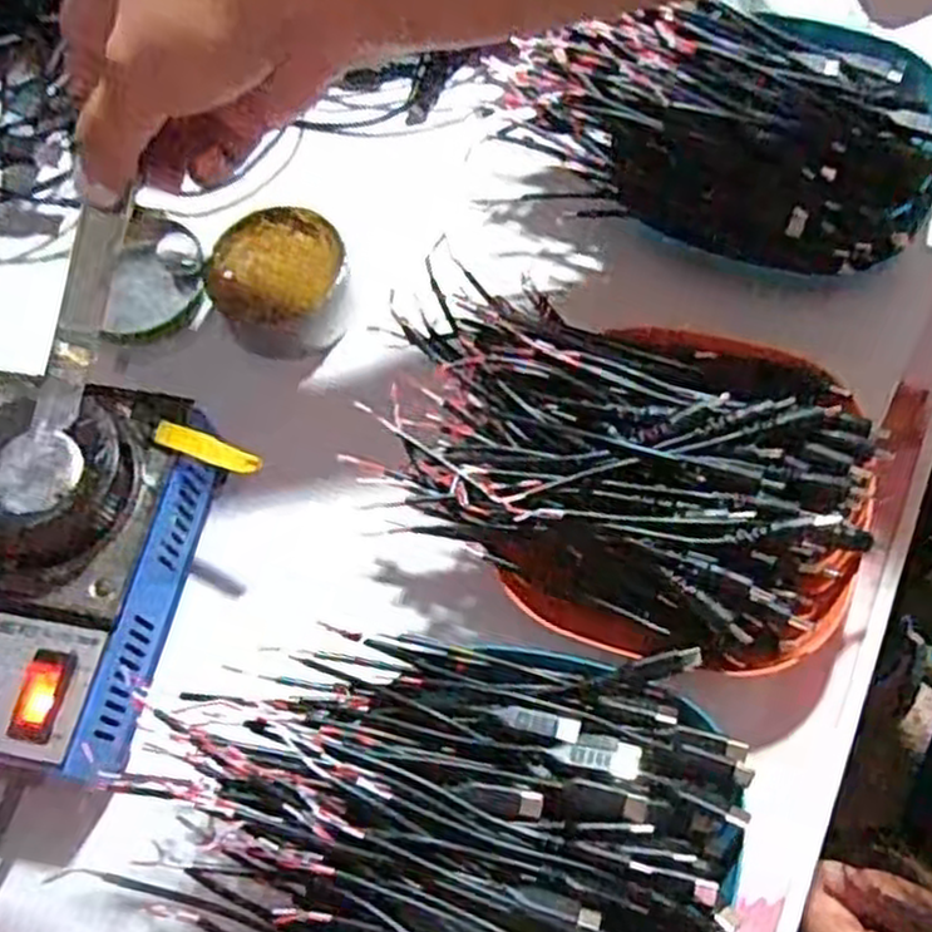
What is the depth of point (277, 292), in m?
0.417
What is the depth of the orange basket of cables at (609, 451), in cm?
37.0
